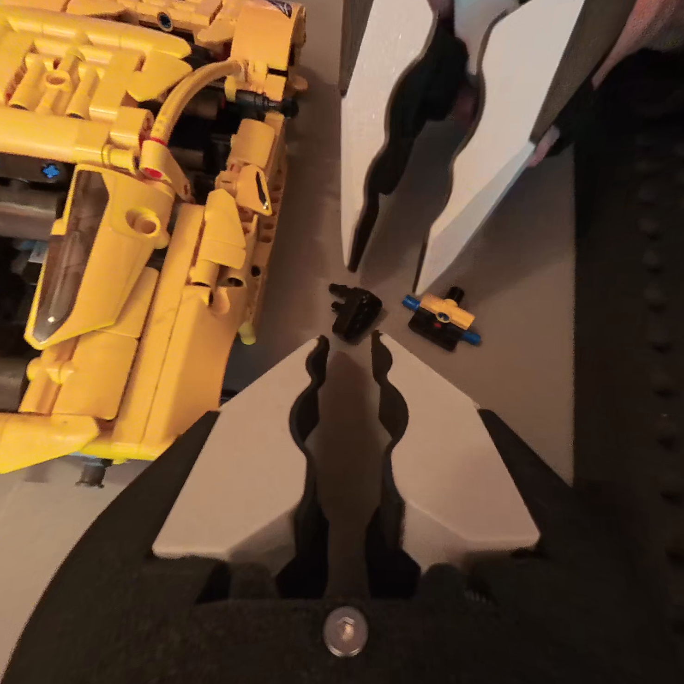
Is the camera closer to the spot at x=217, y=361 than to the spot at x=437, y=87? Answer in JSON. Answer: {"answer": true}
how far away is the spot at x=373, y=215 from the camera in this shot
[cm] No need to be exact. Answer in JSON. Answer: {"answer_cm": 16}
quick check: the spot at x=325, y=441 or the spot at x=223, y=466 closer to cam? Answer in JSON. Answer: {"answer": "spot at x=223, y=466"}
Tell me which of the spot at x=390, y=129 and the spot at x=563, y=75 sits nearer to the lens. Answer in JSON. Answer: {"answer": "spot at x=563, y=75"}
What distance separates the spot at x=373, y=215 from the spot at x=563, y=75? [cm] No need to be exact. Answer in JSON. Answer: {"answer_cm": 8}
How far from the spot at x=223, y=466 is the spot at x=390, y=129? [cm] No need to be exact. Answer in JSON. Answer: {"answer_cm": 14}
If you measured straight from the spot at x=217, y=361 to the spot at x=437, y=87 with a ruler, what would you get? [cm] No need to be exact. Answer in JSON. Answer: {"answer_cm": 15}
